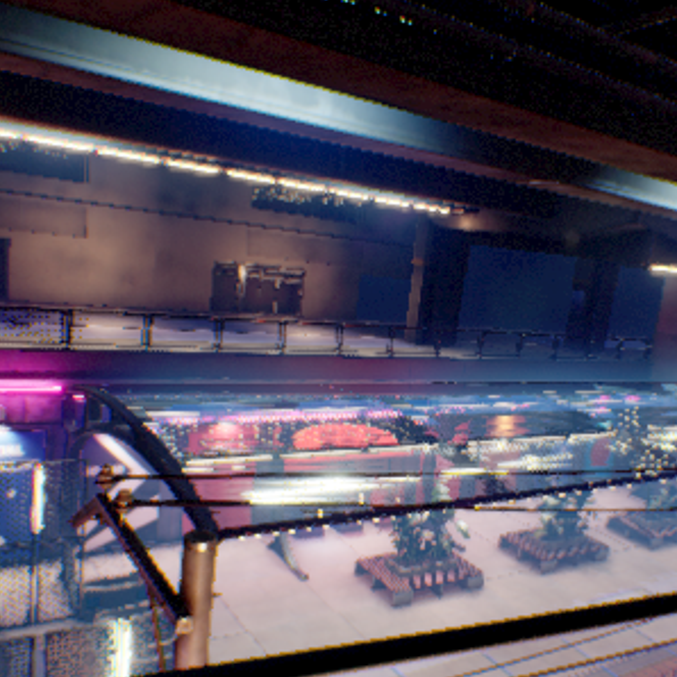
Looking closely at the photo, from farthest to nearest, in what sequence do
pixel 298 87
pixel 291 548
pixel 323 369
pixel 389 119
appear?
1. pixel 323 369
2. pixel 291 548
3. pixel 389 119
4. pixel 298 87

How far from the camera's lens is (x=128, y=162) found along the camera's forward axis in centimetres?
4461

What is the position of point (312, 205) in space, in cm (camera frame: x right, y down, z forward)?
(-147, -895, 5133)

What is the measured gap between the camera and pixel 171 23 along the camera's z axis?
8.33 metres

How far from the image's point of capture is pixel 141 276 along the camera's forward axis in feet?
151

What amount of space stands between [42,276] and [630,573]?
34.7 m

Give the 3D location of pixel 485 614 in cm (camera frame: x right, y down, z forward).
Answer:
(503, 941, 2368)

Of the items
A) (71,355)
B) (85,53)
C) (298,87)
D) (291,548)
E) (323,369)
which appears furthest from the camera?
(323,369)

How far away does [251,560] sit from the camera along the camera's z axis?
26.5 m

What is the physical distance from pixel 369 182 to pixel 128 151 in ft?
29.7

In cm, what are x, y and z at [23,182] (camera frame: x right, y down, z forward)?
(-1652, -816, 4233)

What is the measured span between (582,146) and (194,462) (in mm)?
9811

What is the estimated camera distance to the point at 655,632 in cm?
2319

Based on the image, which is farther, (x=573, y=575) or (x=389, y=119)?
(x=573, y=575)

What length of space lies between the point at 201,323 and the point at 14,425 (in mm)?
20089

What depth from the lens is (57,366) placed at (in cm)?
2448

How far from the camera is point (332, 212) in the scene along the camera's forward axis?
5216 centimetres

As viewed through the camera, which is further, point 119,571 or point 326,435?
point 326,435

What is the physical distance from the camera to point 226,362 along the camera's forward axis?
89.0ft

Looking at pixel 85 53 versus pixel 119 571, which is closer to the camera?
pixel 85 53

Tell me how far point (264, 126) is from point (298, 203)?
35.7 metres

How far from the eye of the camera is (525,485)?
118 feet

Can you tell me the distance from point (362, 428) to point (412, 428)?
1031 centimetres
